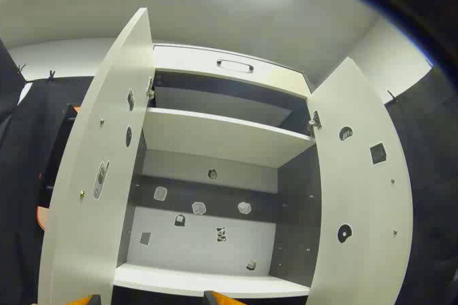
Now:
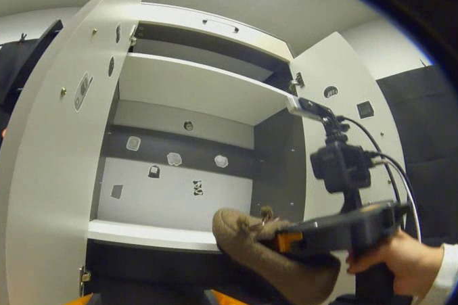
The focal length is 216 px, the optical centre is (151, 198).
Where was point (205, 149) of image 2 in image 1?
[229, 197]
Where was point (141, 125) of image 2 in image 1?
[167, 175]
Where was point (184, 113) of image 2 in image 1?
[208, 161]
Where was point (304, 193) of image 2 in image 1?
[318, 241]
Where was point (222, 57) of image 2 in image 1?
[240, 101]
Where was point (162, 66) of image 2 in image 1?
[181, 121]
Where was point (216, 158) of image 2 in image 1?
[239, 205]
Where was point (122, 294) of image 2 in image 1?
out of view
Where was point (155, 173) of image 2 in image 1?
[181, 221]
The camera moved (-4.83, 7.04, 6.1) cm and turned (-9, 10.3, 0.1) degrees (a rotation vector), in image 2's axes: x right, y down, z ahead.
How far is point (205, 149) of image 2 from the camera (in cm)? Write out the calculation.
Match in image 1: (229, 197)
Lens distortion: too large to triangulate
Depth by eye ≈ 79.2 cm
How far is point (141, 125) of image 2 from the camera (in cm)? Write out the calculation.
Match in image 1: (167, 175)
Lens distortion: too large to triangulate
Depth by eye ≈ 75.9 cm
